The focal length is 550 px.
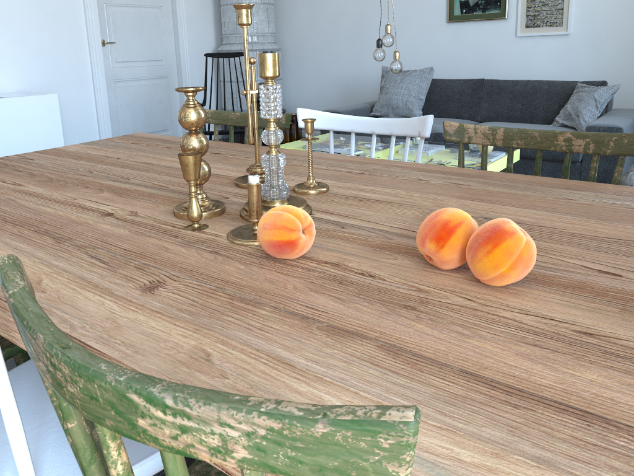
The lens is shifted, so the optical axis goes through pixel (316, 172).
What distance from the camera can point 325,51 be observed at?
603cm

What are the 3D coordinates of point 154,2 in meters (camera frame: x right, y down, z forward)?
(-1.68, -1.76, 5.62)

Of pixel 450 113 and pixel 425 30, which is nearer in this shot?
pixel 450 113

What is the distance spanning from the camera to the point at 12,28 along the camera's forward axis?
4497 millimetres

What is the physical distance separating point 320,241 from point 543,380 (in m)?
0.45

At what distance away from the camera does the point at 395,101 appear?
4824 millimetres

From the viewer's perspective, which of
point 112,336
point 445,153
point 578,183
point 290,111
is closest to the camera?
point 112,336

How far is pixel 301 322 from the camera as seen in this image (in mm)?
630

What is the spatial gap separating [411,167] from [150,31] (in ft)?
16.0

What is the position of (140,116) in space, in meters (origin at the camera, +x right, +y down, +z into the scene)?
(-1.83, -0.58, 5.64)

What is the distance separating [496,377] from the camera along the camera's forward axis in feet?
1.70

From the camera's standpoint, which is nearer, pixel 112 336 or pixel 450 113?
pixel 112 336

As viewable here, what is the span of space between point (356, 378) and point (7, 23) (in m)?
4.91

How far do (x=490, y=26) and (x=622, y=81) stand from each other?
1190 millimetres

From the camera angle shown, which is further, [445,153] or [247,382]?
[445,153]

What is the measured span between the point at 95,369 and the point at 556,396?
1.27ft

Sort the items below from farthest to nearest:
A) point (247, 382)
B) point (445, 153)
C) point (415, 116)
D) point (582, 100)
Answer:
point (445, 153) → point (415, 116) → point (582, 100) → point (247, 382)

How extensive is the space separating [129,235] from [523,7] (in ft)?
15.0

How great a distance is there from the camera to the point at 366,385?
507 millimetres

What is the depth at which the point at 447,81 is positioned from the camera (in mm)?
4882

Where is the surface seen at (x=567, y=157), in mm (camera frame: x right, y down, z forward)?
(596, -38, 1298)

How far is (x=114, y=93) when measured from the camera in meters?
5.37

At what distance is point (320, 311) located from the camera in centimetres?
66
